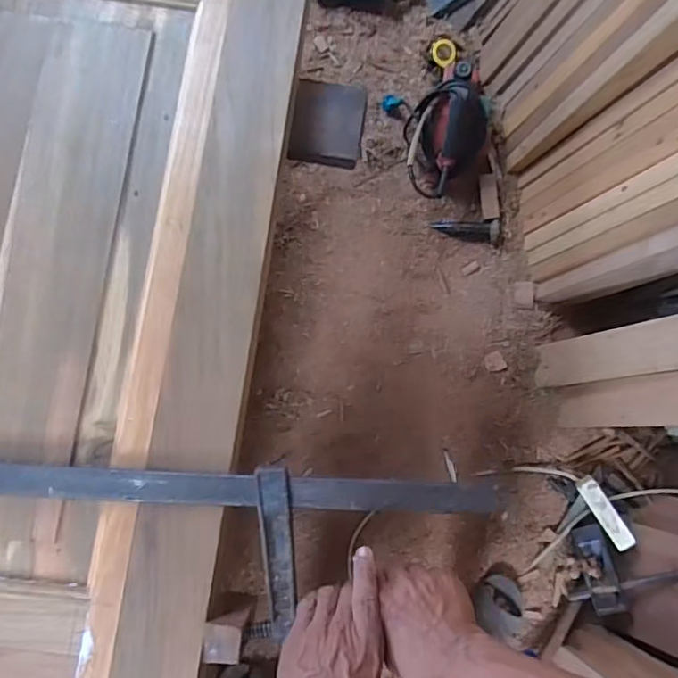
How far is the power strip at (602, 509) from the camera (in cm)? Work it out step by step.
Edge pixels: (581, 478), (630, 549)
True size ≈ 18.1 cm
Apparent size = √((630 − 581)² + (549 − 478)²) = 86 px
Focal length ≈ 560 px
Distance from the camera = focal length × true size ÷ apparent size = 560 × 18.1 ÷ 86 = 117.9 cm
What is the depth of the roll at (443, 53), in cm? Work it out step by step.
Edge pixels: (443, 38), (443, 69)
True size ≈ 7.2 cm
Apparent size = 69 − 38 = 31 px
Distance from the camera = focal length × true size ÷ apparent size = 560 × 7.2 ÷ 31 = 130.1 cm
